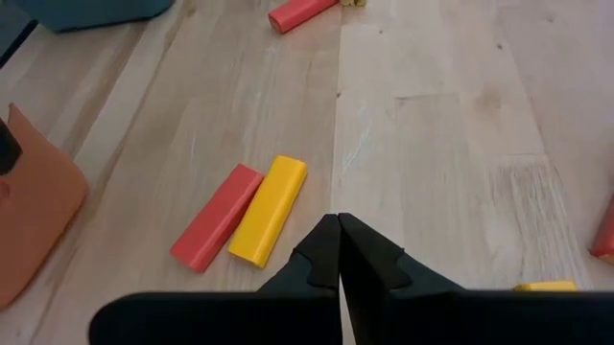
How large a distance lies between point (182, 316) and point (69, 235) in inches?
10.42

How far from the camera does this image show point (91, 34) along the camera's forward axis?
0.385m

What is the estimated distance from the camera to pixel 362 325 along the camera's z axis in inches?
2.98

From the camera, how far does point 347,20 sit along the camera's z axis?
12.09 inches

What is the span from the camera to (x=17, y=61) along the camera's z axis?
1.254ft

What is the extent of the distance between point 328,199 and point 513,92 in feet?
0.530

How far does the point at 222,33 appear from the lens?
33.5cm

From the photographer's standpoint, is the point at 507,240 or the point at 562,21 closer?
the point at 507,240

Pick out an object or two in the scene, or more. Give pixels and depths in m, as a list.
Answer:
- yellow block (269,211): 0.199 m
- red block (216,231): 0.201 m

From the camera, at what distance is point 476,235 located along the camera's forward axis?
0.599 feet

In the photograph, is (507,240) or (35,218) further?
(35,218)

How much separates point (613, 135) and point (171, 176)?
31.2 centimetres

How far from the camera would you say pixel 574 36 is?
246mm

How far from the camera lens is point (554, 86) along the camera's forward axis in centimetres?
22.6

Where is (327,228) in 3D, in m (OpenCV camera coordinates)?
(0.006, 0.016, 0.091)

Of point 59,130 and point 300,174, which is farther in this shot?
point 59,130

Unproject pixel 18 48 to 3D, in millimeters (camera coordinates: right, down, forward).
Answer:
(-377, -163, 399)

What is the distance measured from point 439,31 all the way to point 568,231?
19.4 centimetres
